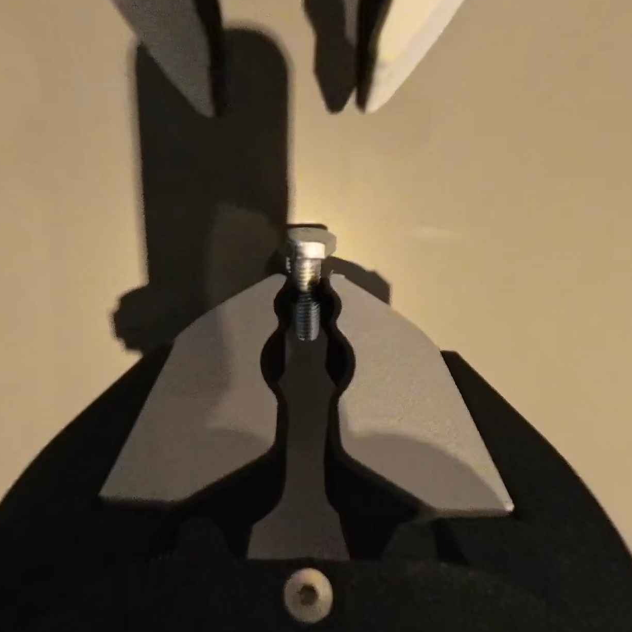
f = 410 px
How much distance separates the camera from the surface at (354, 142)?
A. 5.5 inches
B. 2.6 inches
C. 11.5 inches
A.
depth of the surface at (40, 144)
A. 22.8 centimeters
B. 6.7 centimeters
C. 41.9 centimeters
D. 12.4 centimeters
D.
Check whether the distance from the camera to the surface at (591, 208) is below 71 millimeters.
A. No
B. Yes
A.
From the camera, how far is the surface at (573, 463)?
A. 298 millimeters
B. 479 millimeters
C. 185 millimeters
C.
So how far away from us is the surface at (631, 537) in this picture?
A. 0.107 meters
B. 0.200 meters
B.
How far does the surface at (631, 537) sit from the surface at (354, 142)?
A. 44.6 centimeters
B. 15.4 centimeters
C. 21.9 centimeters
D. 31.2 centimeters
C.
